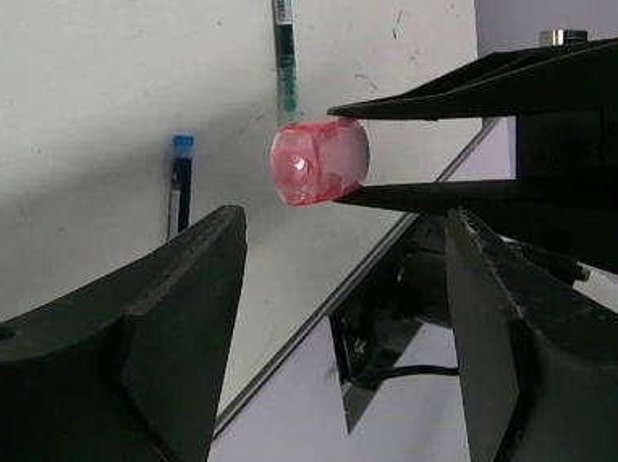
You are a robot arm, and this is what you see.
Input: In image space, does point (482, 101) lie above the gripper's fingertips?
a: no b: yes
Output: b
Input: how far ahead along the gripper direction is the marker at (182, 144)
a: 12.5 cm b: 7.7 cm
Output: a
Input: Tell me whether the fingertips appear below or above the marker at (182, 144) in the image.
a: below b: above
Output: a
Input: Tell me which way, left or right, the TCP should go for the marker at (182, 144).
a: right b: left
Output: b
